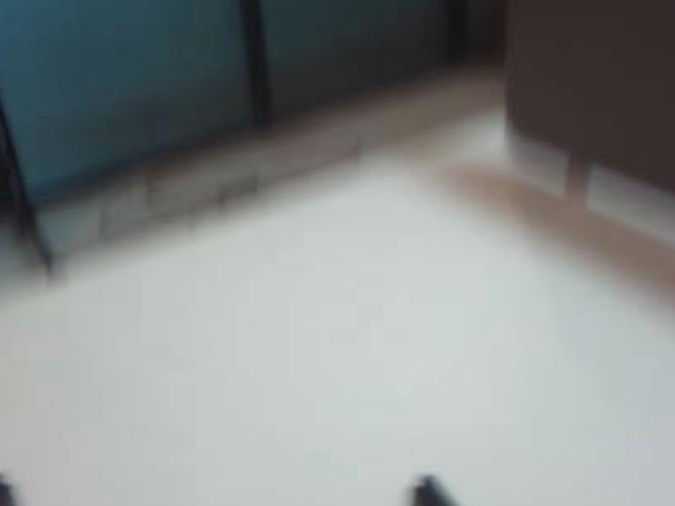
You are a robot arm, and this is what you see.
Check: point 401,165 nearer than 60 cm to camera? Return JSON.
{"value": false}
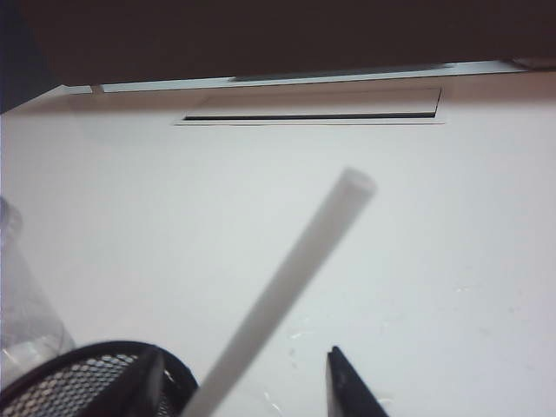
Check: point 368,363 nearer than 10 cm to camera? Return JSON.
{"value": false}
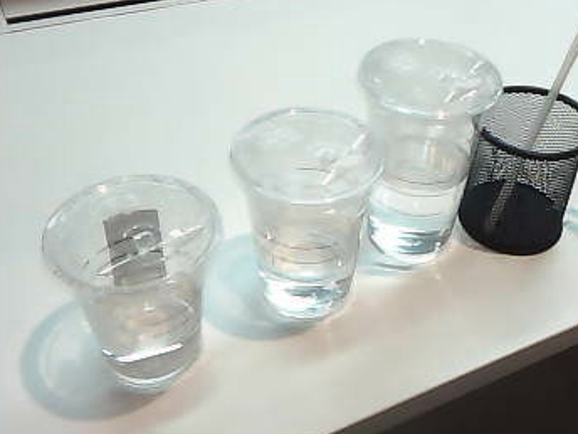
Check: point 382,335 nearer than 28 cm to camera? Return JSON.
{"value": false}
